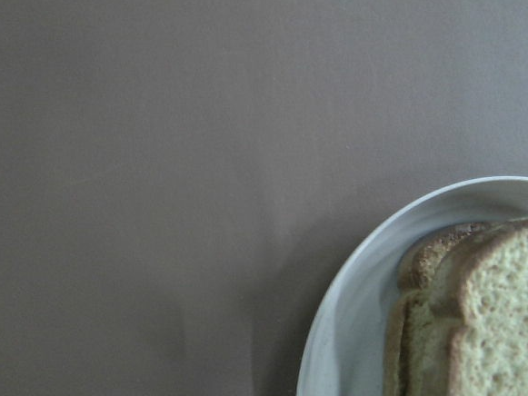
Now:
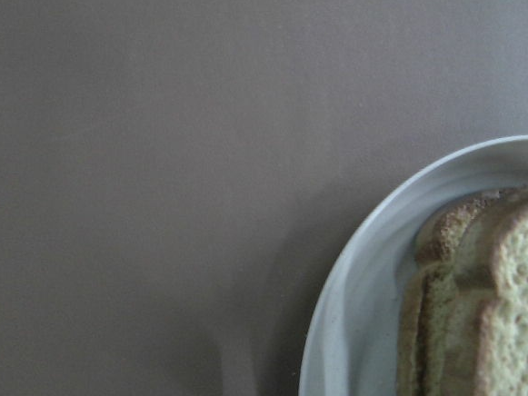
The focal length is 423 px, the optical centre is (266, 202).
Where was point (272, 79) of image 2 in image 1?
[268, 125]
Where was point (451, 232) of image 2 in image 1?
[428, 263]
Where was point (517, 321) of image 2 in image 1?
[482, 346]
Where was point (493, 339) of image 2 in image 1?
[461, 361]
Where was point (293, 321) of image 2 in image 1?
[289, 343]
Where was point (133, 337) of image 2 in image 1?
[145, 360]
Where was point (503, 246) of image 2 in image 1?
[469, 282]
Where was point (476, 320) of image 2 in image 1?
[447, 345]
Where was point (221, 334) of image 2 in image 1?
[224, 357]
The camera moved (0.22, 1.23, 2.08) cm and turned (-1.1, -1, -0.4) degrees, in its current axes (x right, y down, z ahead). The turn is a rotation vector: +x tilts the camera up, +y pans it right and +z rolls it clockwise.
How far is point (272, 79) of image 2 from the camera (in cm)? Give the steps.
Same point in image 1: (268, 125)
Lens distortion: small
Without the rotation = (268, 125) rotated by (1.1, 1, 0.4) degrees = (276, 117)
Shift in y = 117 - 79 = 38 px
Pixels from centre = 117 - 202 = -85 px
Depth = (focal length * move down - pixels from centre * move ahead) / shift = (423 * 1.23 - (-85) * 2.08) / 38 = (520.29 - (-176.8)) / 38 = 697.09 / 38 = 18.3 cm
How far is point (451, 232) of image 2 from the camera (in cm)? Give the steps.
Same point in image 1: (428, 263)
Lens distortion: small
Without the rotation = (428, 263) rotated by (1.1, 1, 0.4) degrees = (436, 256)
Shift in y = 256 - 232 = 24 px
Pixels from centre = 256 - 202 = 54 px
Depth = (focal length * move down - pixels from centre * move ahead) / shift = (423 * 1.23 - 54 * 2.08) / 24 = (520.29 - 112.32) / 24 = 407.97 / 24 = 17.0 cm
